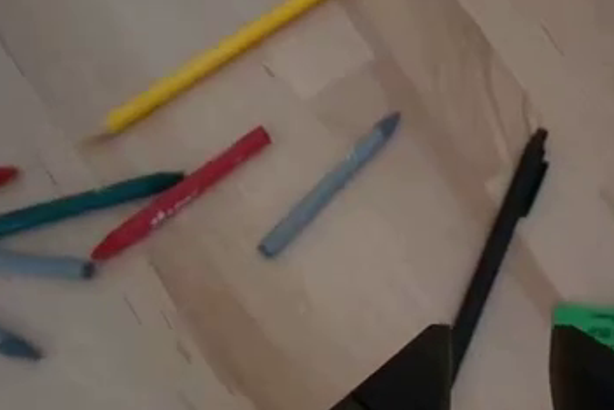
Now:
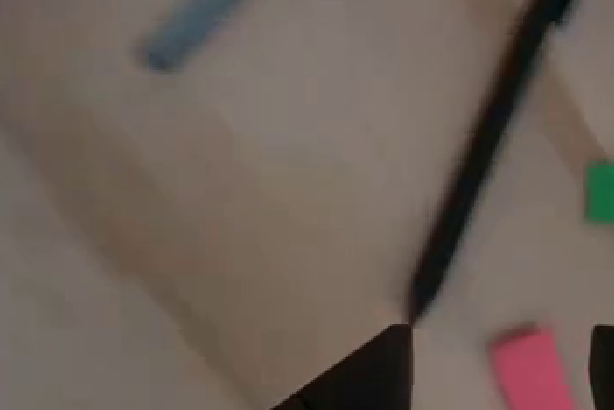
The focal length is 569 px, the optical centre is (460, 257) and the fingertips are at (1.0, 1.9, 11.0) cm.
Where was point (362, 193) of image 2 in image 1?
[395, 333]
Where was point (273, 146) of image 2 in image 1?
[338, 304]
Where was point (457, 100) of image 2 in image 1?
[457, 269]
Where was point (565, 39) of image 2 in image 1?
[530, 224]
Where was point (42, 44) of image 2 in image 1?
[205, 246]
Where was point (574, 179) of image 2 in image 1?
[543, 318]
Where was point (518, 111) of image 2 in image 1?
[501, 274]
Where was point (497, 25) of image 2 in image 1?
[483, 221]
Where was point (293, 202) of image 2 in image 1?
[350, 341]
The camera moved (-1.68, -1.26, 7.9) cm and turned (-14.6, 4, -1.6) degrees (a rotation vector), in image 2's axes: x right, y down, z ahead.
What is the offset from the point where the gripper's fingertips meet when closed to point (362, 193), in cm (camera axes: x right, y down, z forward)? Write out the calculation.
Same point in image 1: (395, 333)
Lens distortion: small
With the camera's turn undone = (395, 333) rotated by (14.6, -4, 1.6) degrees = (354, 185)
Parallax in x = 354 - 362 = -8 px, too small to triangulate
Depth by eye ≈ 16.9 cm
Right of the camera = (x - centre x) × depth / focal length = (362 - 460) × 16.9 / 569 = -2.9 cm
Down from the camera = (y - centre y) × depth / focal length = (193 - 257) × 16.9 / 569 = -1.9 cm
Offset = (right, down, depth) - fingertips = (-2.9, -1.9, 16.9) - (1.0, 1.9, 11.0) = (-3.9, -3.8, 5.9) cm
Between the fingers? no
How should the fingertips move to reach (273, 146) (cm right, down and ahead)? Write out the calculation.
Same point in image 1: (338, 304)
Lens distortion: small
With the camera's turn undone = (338, 304) rotated by (14.6, -4, 1.6) degrees = (294, 153)
Parallax in x = 294 - 273 = 21 px
Pixels from centre = 294 - 460 = -166 px
Depth = (focal length × move right - pixels from centre × move ahead) / parallax = (569 × (-1.68) - (-166) × 7.9) / 21 = (-955.92 - (-1311.4)) / 21 = 355.48 / 21 = 16.9 cm
Right of the camera = (x - centre x) × depth / focal length = (273 - 460) × 16.9 / 569 = -5.6 cm
Down from the camera = (y - centre y) × depth / focal length = (146 - 257) × 16.9 / 569 = -3.3 cm
Offset = (right, down, depth) - fingertips = (-5.6, -3.3, 16.9) - (1.0, 1.9, 11.0) = (-6.6, -5.2, 5.9) cm
Between the fingers? no
